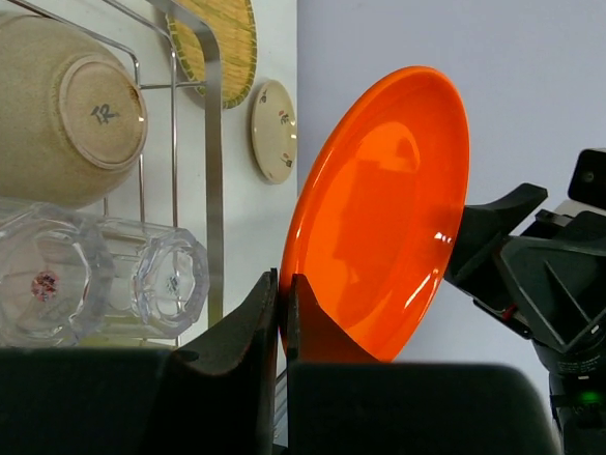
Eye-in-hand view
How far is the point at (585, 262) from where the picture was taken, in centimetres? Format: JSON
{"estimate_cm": 23.0}
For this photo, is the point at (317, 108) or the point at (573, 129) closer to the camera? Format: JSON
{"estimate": "point at (573, 129)"}
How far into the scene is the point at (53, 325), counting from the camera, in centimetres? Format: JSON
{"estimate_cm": 16.9}
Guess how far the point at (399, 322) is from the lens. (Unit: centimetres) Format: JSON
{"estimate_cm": 23.0}
